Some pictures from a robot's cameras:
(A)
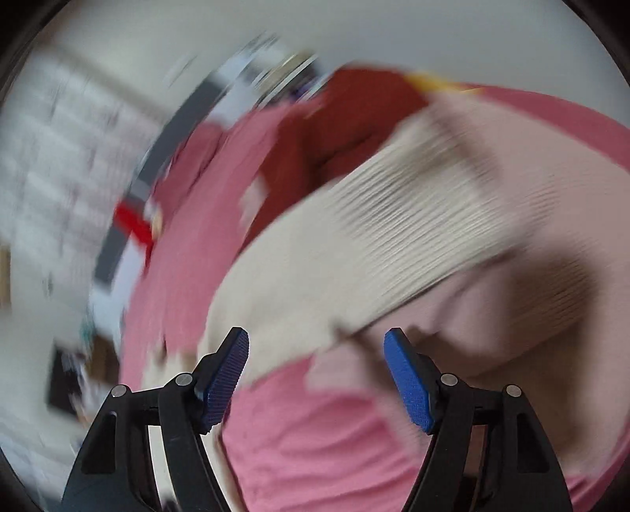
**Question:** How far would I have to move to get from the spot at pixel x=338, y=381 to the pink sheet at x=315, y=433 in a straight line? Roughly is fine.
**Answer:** roughly 4 cm

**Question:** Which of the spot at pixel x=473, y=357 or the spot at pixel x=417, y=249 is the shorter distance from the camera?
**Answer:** the spot at pixel x=473, y=357

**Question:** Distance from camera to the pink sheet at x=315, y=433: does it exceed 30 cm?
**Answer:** no

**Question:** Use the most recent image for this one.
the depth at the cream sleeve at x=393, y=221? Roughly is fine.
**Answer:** roughly 13 cm

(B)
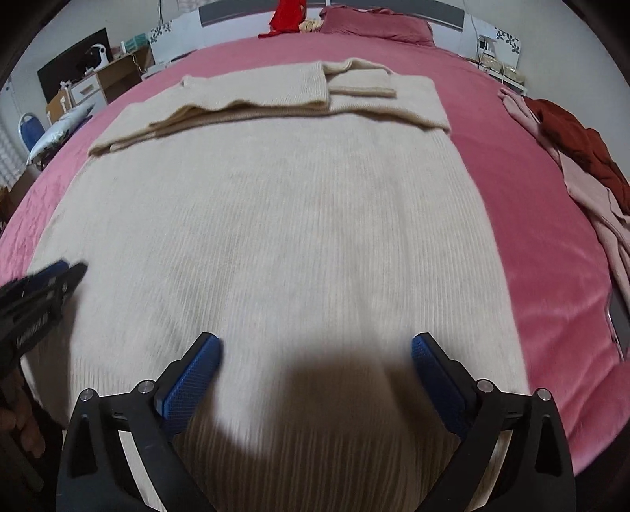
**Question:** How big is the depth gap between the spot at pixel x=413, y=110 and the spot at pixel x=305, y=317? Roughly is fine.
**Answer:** roughly 7 cm

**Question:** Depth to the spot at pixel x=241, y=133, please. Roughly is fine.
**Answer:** roughly 18 cm

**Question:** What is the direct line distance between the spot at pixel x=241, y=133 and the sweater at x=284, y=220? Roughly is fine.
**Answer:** roughly 11 cm

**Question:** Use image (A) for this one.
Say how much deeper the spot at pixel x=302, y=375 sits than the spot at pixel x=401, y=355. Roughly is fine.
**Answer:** roughly 6 cm

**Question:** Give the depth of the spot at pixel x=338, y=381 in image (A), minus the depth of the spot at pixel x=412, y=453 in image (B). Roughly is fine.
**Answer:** 5 cm

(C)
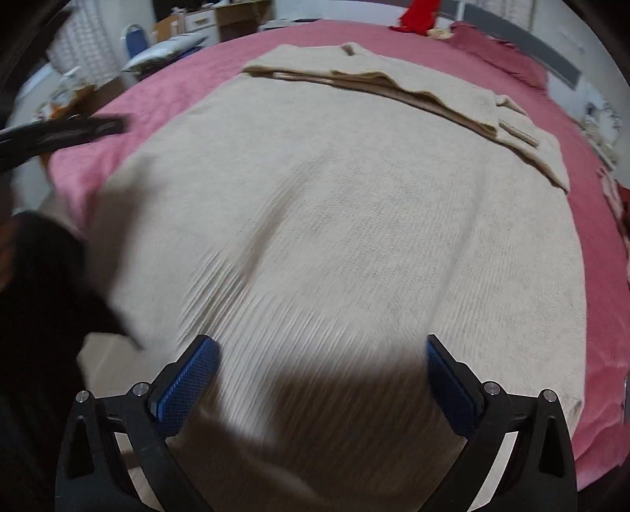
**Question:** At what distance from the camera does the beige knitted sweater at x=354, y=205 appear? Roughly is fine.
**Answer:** roughly 14 cm

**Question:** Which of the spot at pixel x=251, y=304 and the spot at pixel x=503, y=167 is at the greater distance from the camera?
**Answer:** the spot at pixel x=503, y=167

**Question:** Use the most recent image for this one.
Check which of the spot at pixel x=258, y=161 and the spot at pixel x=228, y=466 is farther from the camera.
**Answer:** the spot at pixel x=258, y=161

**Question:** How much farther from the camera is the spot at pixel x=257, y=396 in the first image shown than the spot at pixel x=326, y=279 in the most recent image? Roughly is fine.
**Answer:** 4 cm

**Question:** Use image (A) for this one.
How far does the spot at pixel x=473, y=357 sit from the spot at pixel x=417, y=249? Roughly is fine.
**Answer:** roughly 6 cm

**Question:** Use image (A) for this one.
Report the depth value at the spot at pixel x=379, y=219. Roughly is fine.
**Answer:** roughly 14 cm

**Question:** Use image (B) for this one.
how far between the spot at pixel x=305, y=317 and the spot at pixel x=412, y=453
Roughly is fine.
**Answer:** roughly 8 cm

